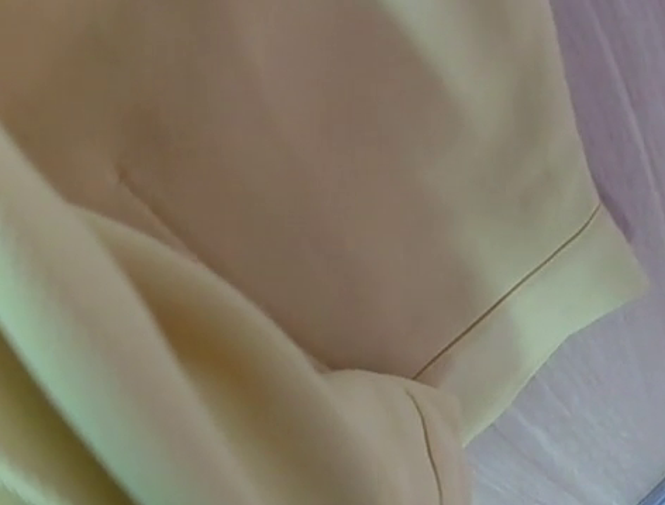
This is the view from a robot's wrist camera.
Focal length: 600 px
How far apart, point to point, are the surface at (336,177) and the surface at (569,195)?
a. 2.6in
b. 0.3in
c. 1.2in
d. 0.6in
a
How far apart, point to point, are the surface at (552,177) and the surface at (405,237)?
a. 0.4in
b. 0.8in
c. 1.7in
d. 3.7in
c
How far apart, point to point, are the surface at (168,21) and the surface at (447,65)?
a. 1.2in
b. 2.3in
b
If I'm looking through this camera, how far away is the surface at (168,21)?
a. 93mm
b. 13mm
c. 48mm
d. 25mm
a
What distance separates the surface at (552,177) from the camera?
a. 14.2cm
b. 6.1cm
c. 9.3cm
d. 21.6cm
a
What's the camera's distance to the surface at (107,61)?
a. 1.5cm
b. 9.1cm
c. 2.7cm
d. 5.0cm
b
